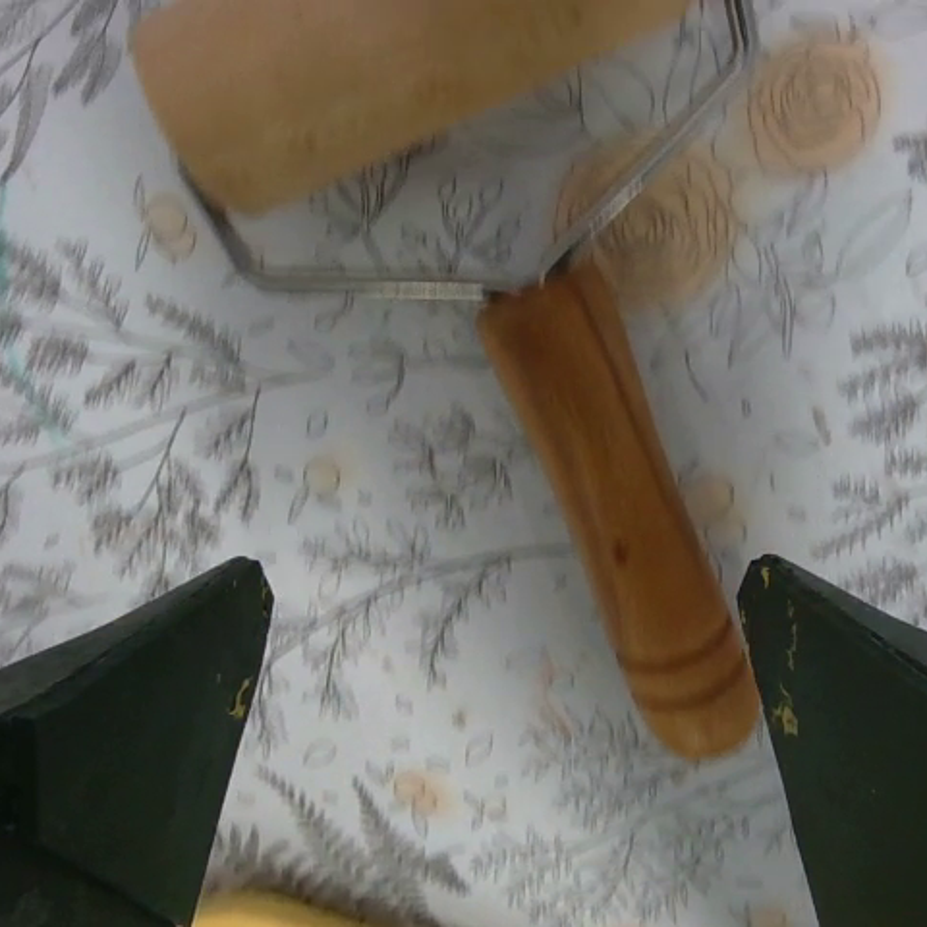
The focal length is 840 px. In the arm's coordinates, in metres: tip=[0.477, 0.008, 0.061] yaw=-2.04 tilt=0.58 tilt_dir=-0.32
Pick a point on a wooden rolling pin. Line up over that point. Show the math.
Wooden rolling pin: pixel (618, 522)
Going straight down, the gripper lands at: (528, 481)
Gap right in the picture: about 0.021 m
Gap up in the picture: about 0.000 m
Picture right, in the arm's axes = (cos(yaw), sin(yaw)) = (cos(-2.04), sin(-2.04)) = (-0.452, -0.892)
Picture up, in the arm's axes = (-sin(yaw), cos(yaw)) = (0.892, -0.452)
Move = gap right * picture right + gap up * picture up = 0.021 * (-0.452, -0.892) + 0.000 * (0.892, -0.452) = (-0.009, -0.019) m
New position = tip + move = (0.477, 0.008) + (-0.009, -0.019) = (0.468, -0.011) m
Length of the move = sqrt((-0.009)^2 + (-0.019)^2) = 0.021 m
Lined up before the move (within 0.02 m)? 0.021 >= 0.02, so no
